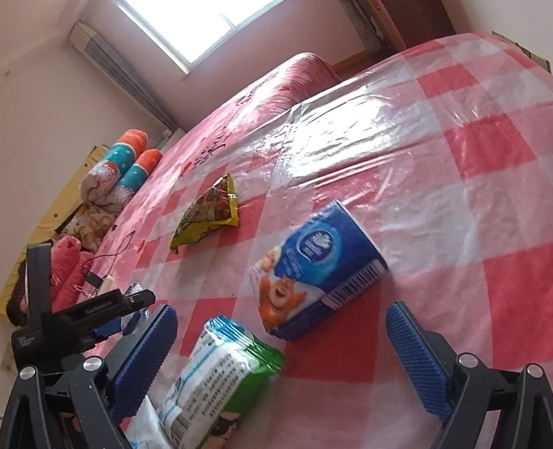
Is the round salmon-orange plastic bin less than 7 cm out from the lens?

I can't see the round salmon-orange plastic bin here.

